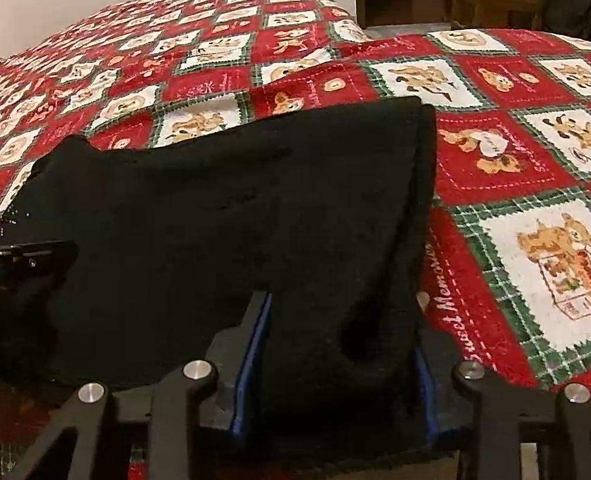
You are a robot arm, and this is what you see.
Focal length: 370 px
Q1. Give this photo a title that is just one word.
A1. Cloth

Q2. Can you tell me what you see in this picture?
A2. A piece of black cloth lies on a red, white and green patterned fabric with small bear designs, with dark gripper parts along the near edge of the view.

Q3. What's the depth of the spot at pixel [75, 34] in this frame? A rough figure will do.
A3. About 100 cm

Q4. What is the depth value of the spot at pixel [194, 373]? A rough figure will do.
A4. About 8 cm

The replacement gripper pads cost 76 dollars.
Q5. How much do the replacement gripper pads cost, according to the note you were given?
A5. 76 dollars

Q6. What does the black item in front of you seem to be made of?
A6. It seems to be made of soft fabric.

